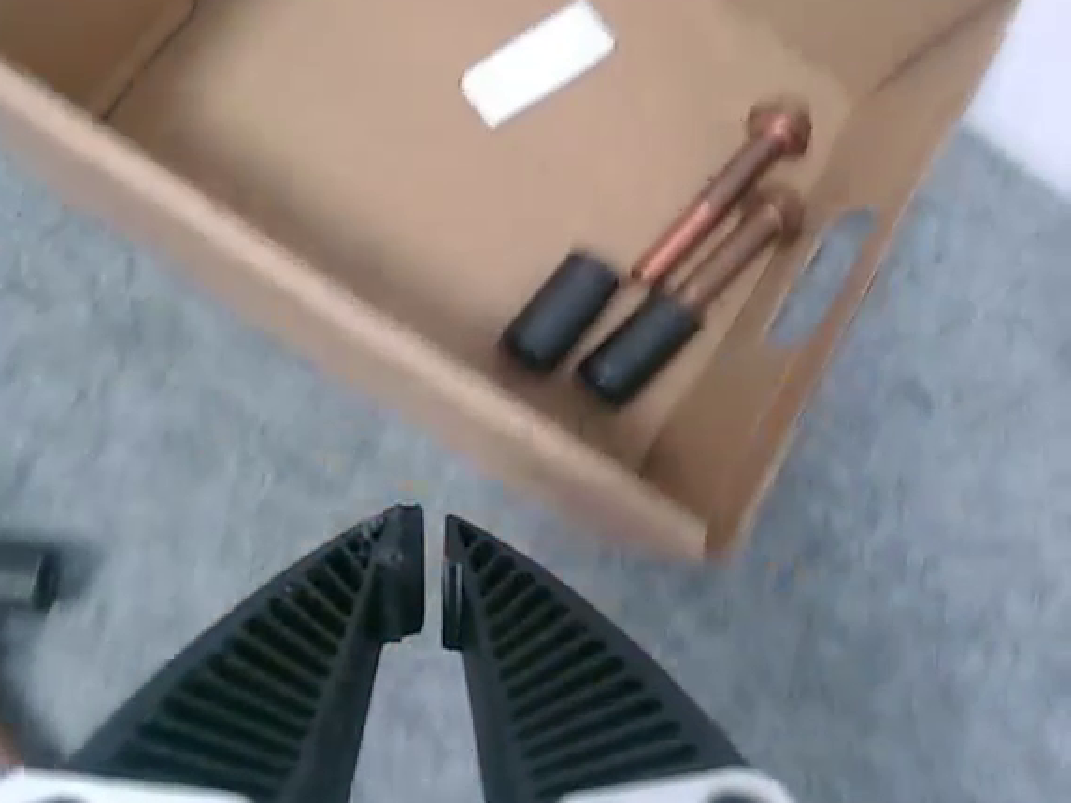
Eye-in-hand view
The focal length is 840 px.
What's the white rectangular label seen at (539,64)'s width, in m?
I'd put it at 0.021 m.
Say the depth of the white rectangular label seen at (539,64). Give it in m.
The white rectangular label seen at (539,64) sits about 0.259 m away.
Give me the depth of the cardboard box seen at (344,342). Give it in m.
0.185 m from the camera.
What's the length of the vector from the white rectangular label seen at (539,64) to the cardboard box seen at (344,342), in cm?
12.6 cm
